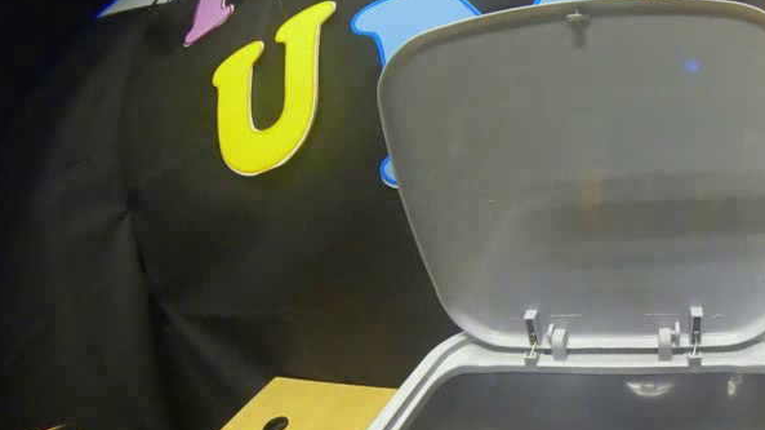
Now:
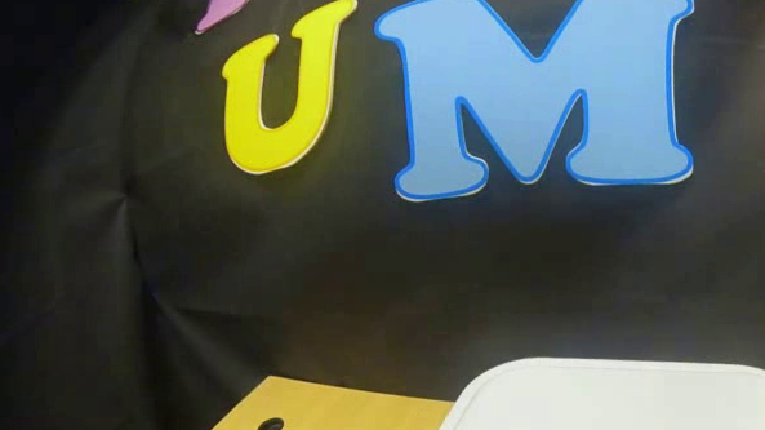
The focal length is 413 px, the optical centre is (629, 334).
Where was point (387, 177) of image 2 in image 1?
[375, 168]
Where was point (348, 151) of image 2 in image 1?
[337, 146]
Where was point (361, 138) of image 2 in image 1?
[349, 132]
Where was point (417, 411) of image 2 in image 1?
hidden
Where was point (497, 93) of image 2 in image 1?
hidden
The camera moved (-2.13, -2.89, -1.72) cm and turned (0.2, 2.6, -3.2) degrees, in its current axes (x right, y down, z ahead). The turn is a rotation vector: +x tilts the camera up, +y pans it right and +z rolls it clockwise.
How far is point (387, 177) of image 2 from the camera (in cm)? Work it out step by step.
Same point in image 1: (375, 168)
Lens distortion: too large to triangulate
Depth ≈ 40.3 cm
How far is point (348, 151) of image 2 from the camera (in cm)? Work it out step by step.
Same point in image 1: (337, 146)
Lens distortion: too large to triangulate
Depth ≈ 37.9 cm
